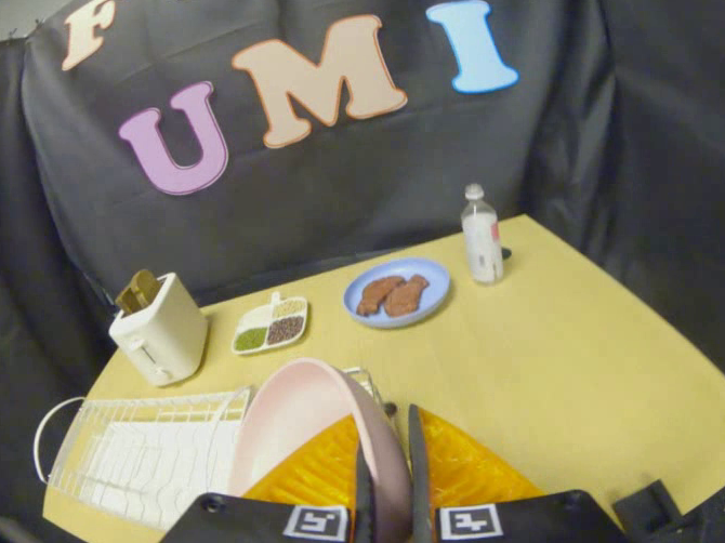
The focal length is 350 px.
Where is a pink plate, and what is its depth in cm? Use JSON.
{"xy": [273, 433], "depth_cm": 21.3}
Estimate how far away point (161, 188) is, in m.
0.782
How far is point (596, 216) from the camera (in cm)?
88.3
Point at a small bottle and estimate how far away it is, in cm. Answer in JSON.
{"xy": [479, 214], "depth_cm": 56.2}
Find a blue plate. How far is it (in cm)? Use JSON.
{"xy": [417, 265], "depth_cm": 71.4}
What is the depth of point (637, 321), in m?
0.446
